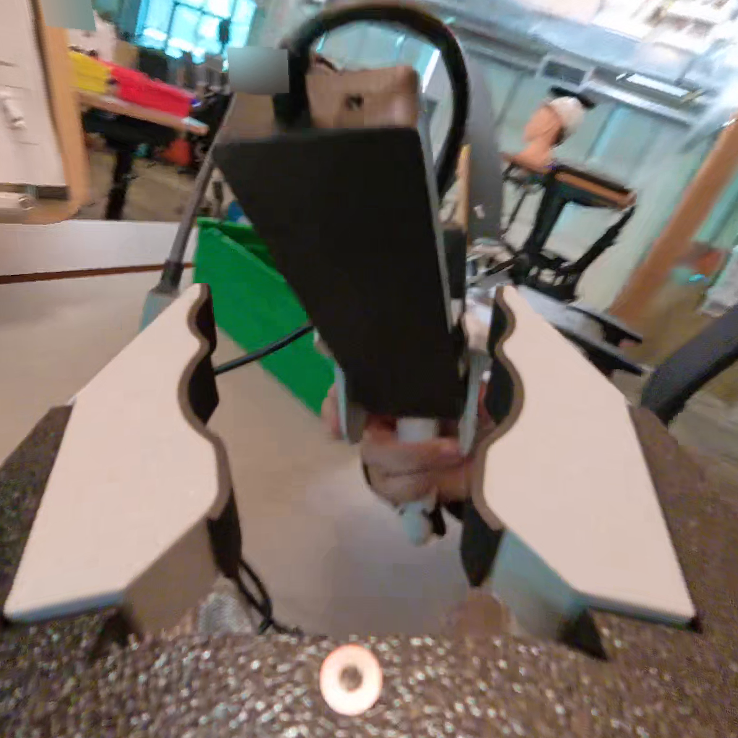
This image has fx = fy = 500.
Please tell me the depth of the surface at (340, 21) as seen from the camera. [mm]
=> approximately 100 millimeters
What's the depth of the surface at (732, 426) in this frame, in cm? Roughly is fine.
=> approximately 443 centimeters
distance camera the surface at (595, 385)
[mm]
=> approximately 97 millimeters
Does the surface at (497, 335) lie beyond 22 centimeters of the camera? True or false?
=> false
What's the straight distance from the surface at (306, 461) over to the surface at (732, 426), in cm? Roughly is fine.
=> approximately 514 centimeters
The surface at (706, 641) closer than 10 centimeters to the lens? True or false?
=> true
